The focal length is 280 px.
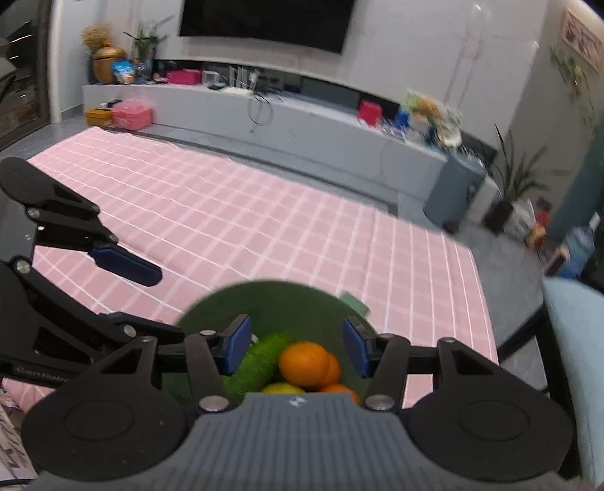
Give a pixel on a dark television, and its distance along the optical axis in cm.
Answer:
[264, 22], 130.5 cm

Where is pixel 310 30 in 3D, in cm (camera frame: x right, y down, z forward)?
(7.7, -132.4, 128.6)

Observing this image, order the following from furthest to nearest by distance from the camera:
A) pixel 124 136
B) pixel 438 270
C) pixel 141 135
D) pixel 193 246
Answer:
1. pixel 141 135
2. pixel 124 136
3. pixel 438 270
4. pixel 193 246

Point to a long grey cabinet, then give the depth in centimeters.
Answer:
(302, 125), 152.6 centimeters

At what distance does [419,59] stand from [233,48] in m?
1.22

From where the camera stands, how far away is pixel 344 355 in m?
0.26

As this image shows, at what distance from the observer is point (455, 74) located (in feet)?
4.14

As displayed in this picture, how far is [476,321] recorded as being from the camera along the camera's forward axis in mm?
383

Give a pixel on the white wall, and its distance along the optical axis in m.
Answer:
(433, 56), 1.237 m

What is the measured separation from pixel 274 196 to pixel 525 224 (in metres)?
1.90

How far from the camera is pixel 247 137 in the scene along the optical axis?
65.40 inches

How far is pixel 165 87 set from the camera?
5.108 feet

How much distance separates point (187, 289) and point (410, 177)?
4.996ft

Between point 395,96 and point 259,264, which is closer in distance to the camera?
point 259,264

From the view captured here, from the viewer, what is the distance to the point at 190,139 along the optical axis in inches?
64.10

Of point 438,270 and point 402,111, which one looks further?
point 402,111

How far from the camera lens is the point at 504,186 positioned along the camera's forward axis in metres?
1.45

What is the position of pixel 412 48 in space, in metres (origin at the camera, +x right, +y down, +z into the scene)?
(0.685, -1.227, 1.249)

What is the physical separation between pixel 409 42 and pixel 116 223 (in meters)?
1.76

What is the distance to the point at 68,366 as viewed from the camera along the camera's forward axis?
0.07 meters
